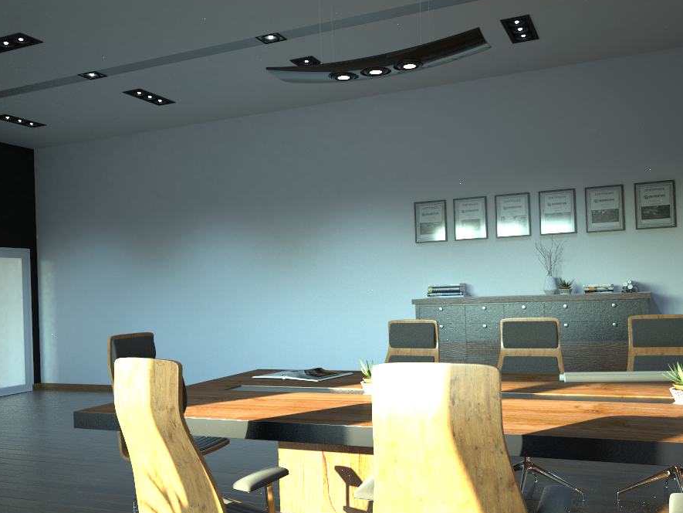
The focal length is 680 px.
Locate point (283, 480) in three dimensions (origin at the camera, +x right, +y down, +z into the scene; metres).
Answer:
(-0.31, 1.19, 3.61)

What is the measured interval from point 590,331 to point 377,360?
8.64 ft

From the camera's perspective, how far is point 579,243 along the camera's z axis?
24.3 feet

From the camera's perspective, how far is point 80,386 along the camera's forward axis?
10136mm

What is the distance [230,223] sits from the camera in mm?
9198

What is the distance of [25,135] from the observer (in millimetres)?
9793

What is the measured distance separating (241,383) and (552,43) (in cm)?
475

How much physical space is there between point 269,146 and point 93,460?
4694 millimetres

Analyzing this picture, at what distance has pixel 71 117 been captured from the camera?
29.3 feet

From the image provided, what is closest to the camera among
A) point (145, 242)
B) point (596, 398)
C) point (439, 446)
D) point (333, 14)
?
point (439, 446)

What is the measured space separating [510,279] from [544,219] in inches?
29.6

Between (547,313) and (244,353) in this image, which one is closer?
(547,313)

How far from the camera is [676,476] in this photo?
4011 mm

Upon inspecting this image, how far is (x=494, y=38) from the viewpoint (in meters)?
6.63

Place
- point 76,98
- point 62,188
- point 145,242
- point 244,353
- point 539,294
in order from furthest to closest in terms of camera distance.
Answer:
point 62,188
point 145,242
point 244,353
point 76,98
point 539,294

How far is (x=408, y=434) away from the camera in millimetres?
2057

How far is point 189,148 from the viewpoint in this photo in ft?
31.2

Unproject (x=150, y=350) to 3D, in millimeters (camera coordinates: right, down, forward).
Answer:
(-1264, 620, 4492)

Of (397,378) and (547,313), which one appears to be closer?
(397,378)

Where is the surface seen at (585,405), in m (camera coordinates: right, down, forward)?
(1.09, 0.67, 3.03)

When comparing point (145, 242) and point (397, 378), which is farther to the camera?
point (145, 242)

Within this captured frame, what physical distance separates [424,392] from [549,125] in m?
6.17

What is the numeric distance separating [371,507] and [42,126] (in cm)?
782
